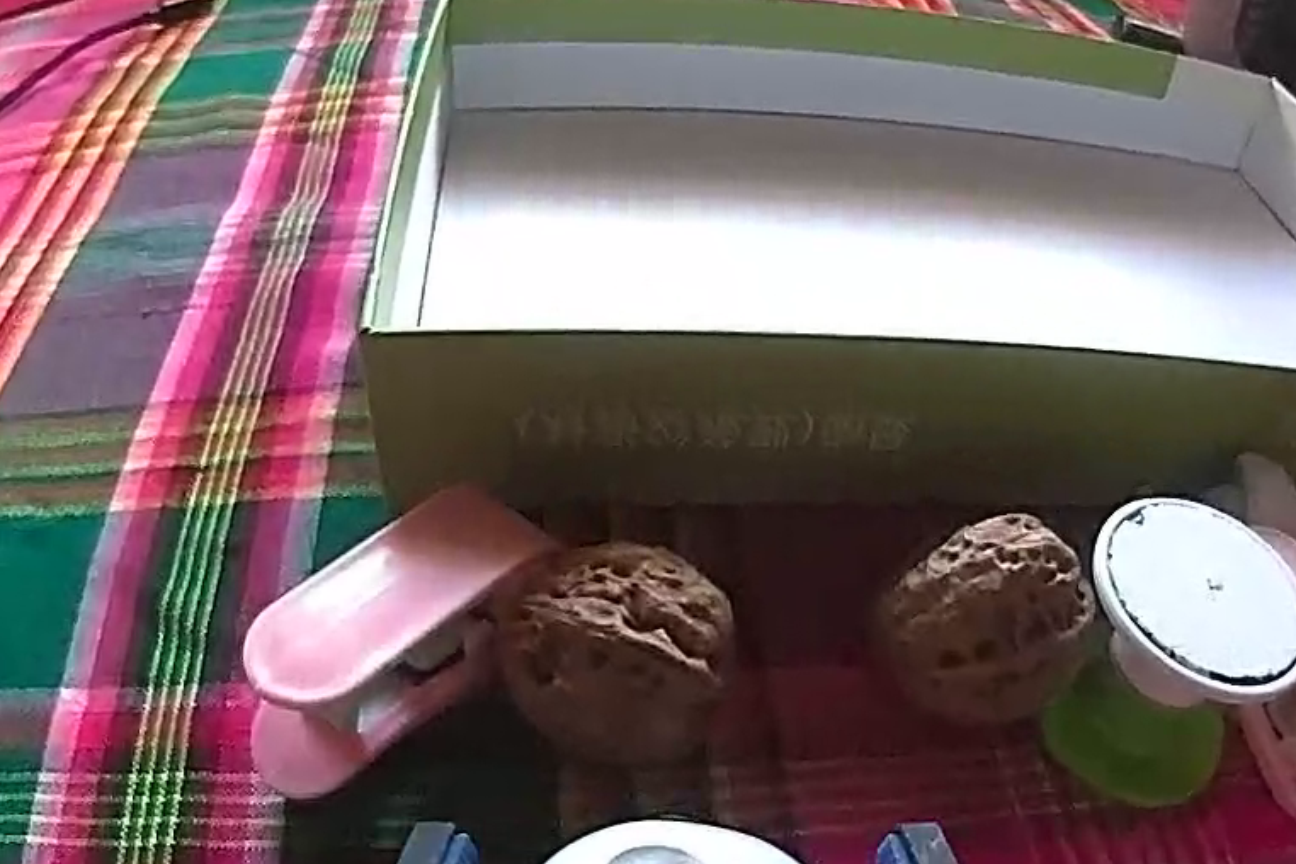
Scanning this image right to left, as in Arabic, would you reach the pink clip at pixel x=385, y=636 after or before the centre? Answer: after
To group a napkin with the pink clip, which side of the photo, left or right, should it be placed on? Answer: left
